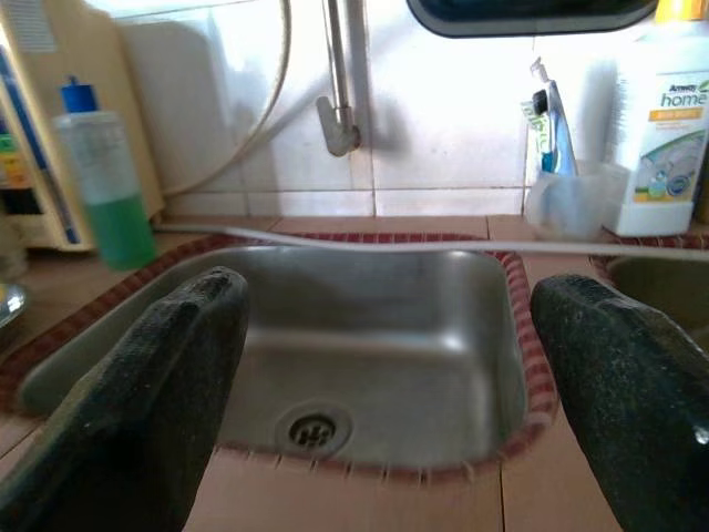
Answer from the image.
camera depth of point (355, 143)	551 millimetres
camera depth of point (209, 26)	563 millimetres
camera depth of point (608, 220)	475 millimetres
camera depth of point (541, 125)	421 millimetres
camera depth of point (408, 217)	590 millimetres
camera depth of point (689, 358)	63 millimetres
